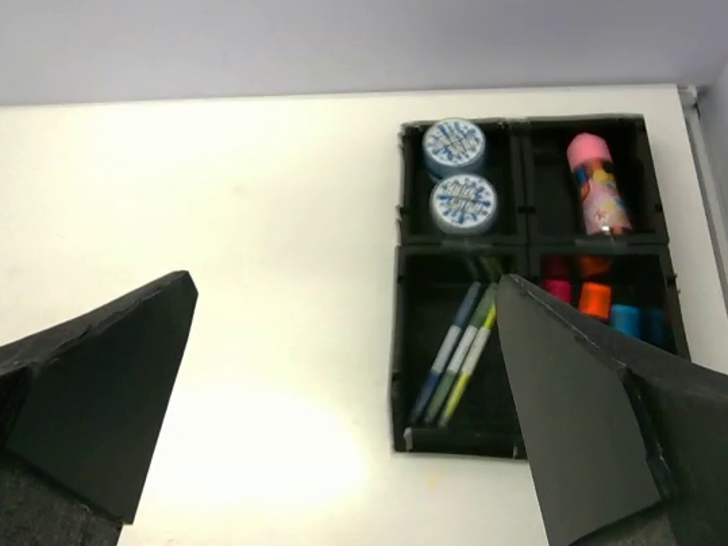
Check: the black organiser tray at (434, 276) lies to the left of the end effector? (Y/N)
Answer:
N
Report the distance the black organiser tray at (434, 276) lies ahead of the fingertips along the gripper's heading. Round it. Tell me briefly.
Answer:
It's 22 centimetres.
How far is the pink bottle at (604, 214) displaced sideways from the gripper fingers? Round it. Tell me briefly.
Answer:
Probably 24 centimetres to the right.
